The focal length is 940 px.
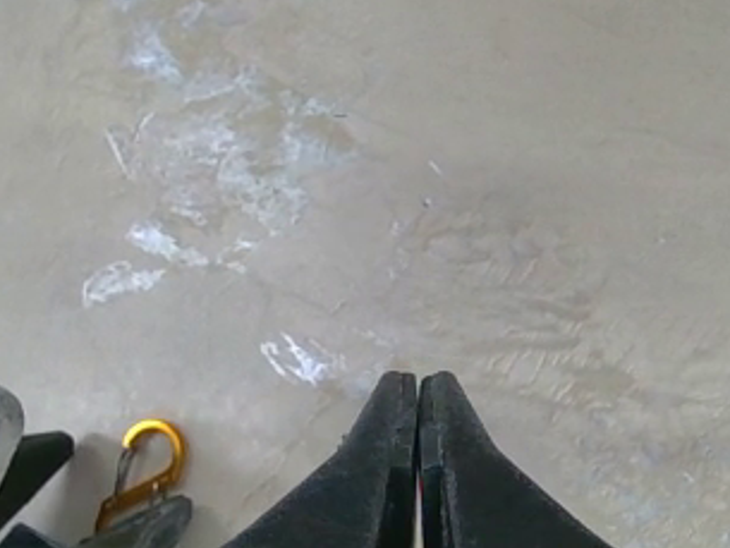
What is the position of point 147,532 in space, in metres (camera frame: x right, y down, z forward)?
(-0.071, 0.085, 0.311)

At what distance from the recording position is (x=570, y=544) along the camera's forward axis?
0.257 ft

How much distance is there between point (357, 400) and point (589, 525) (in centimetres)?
8.8

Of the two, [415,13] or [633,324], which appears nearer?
[633,324]

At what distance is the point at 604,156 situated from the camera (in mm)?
320

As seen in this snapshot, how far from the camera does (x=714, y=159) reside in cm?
31.1

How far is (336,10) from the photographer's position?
35.3 centimetres

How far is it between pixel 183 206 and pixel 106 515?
114 millimetres

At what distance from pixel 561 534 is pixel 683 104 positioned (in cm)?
26.5

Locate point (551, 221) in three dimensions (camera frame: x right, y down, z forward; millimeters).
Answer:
(64, -18, 320)

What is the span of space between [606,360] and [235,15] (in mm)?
189

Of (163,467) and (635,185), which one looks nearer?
(635,185)

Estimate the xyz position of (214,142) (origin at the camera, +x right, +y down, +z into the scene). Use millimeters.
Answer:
(-56, -49, 356)

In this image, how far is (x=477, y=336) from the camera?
0.319 metres

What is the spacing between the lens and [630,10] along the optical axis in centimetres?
32.7

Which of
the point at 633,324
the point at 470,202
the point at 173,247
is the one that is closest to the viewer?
the point at 633,324

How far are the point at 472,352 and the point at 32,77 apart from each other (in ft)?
0.676

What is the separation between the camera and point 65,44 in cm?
37.8

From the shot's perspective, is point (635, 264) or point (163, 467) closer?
point (635, 264)

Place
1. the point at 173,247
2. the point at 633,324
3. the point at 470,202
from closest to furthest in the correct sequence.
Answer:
the point at 633,324 → the point at 470,202 → the point at 173,247

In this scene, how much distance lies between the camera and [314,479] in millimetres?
99

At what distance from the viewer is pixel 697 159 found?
312mm
